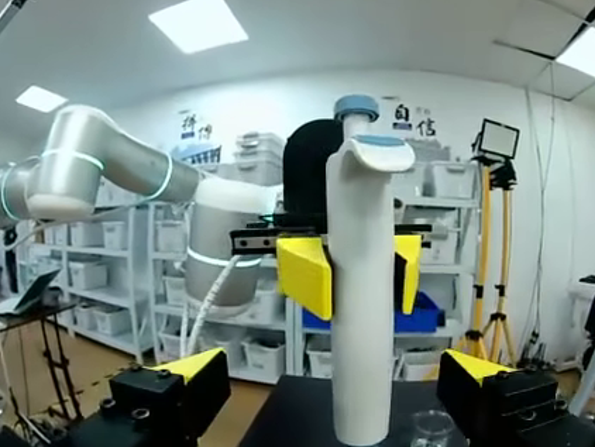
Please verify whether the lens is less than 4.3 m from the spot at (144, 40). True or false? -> true
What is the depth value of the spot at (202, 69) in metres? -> About 2.49 m.
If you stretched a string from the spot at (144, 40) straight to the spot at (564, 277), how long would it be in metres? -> They're about 4.20 m apart.
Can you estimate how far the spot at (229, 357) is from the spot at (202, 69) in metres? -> Estimated: 2.51 m.
